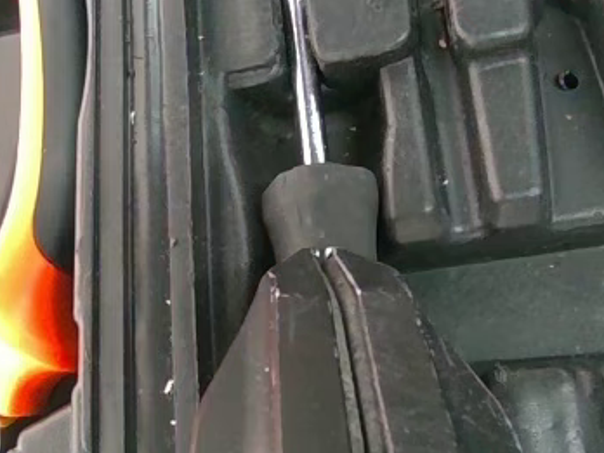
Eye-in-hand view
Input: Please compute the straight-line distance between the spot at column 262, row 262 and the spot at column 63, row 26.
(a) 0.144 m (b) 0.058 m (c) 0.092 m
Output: b
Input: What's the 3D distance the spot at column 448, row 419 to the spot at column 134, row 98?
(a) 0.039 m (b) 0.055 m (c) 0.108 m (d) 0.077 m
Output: d
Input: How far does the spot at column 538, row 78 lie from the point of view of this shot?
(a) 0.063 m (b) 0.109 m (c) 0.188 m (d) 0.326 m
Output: b
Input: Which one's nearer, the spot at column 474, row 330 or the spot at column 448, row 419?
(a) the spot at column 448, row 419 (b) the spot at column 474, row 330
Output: a
